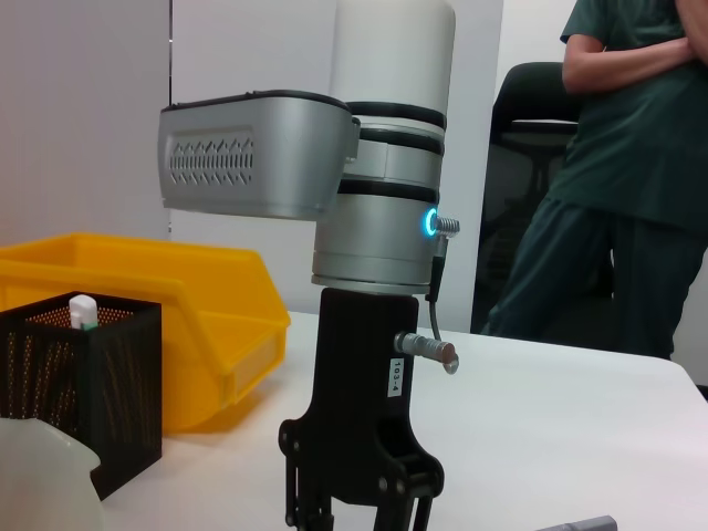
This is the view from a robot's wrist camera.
1. Camera distance of the white glue stick at pixel column 84, row 312? (Unit: cm) A rough figure will do.
38 cm
2. What's the camera depth reading for the pen holder at pixel column 77, row 382? (Unit: cm) A rough figure will do.
39 cm
3. From this vantage point, how far off is pixel column 61, row 282? (Unit: cm) A rough figure will do.
49 cm
4. Is pixel column 405, row 341 less than 40 cm away from where the picture was taken?
yep
5. Camera-wise, pixel column 157, row 212 or pixel column 268, row 324, which is closer?
pixel column 268, row 324
